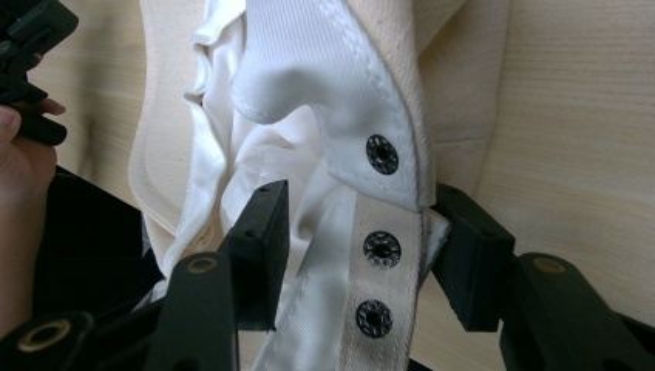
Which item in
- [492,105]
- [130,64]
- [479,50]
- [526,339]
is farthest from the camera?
[130,64]

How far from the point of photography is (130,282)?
53.3 centimetres

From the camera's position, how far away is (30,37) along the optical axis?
24.2 centimetres

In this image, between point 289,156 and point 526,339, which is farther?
point 289,156

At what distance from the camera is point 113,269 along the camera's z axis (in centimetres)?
51.8

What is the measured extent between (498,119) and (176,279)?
0.420ft

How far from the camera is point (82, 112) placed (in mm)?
366

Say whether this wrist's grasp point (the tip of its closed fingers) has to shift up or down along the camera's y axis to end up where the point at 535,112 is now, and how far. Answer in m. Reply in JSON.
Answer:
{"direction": "up", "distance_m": 0.034}

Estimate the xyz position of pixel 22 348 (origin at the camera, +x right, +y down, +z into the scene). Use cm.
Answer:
(-4.5, 2.4, 4.9)

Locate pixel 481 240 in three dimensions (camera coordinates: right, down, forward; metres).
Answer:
(0.032, 0.012, 0.070)

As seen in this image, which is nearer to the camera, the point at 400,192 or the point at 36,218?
the point at 400,192

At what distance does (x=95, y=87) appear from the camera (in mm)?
337

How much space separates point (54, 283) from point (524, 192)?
513 millimetres

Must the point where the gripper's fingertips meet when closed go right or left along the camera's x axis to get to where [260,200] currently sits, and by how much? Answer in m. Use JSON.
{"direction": "left", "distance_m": 0.027}

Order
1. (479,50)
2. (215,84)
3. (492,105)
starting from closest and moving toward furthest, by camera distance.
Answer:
(479,50), (492,105), (215,84)

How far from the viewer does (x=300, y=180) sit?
0.554 ft

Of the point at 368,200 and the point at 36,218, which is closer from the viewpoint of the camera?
the point at 368,200

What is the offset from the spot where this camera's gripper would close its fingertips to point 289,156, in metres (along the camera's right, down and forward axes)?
(-0.028, -0.021, 0.061)

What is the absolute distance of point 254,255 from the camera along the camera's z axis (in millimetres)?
72

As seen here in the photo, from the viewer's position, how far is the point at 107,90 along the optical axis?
32.4 cm

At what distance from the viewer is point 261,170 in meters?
0.175

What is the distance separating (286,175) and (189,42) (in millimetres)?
124

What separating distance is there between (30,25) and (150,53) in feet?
0.264

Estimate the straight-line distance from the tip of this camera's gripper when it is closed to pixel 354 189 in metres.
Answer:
0.031

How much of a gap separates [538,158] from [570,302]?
88mm

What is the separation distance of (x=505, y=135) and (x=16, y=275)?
0.472 meters

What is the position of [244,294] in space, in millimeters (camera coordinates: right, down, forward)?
(-18, 24, 74)
